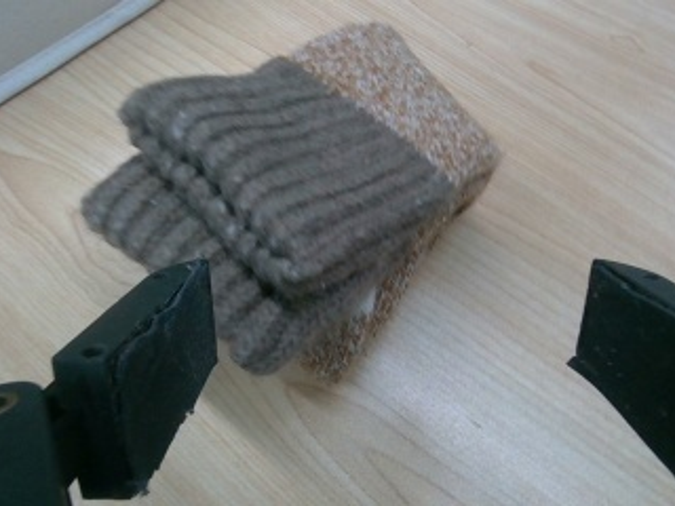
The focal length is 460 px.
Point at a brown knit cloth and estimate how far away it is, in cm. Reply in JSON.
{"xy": [292, 184], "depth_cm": 12.8}
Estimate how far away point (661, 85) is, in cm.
26.6
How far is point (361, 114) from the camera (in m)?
0.159
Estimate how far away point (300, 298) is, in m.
0.124
